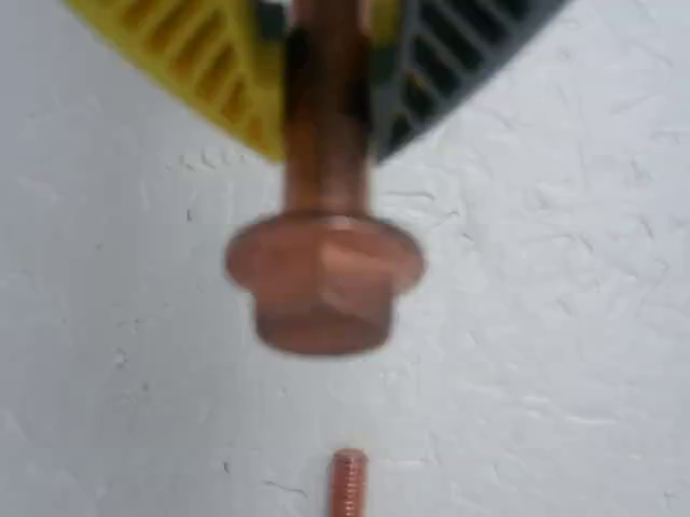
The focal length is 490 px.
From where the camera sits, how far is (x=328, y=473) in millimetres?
239

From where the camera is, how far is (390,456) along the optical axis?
0.786 feet

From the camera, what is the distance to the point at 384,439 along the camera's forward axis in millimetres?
241

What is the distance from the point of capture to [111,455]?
0.809 feet

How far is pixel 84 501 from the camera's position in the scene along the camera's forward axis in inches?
9.53

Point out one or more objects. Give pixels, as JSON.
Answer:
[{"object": "held bolt", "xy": [323, 275]}]

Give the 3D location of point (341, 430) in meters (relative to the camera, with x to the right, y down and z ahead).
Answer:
(0.004, 0.088, 0.243)

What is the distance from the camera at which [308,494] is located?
0.779 feet

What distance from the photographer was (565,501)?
230 millimetres

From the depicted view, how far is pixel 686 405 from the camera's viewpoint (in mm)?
237
